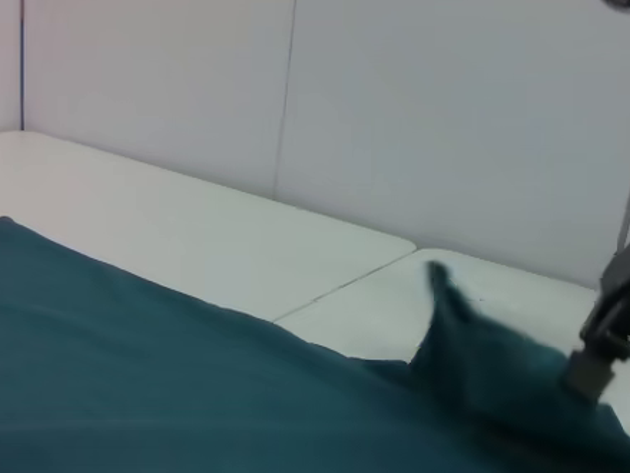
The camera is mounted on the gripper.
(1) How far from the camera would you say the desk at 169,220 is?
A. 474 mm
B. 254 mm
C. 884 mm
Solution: C
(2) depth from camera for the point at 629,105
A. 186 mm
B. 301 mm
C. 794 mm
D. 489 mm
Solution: C
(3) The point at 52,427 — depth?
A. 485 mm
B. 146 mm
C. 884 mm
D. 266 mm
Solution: A
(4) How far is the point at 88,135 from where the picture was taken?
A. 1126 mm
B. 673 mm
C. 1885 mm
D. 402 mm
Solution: A
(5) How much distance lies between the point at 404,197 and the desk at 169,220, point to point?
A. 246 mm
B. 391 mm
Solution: A
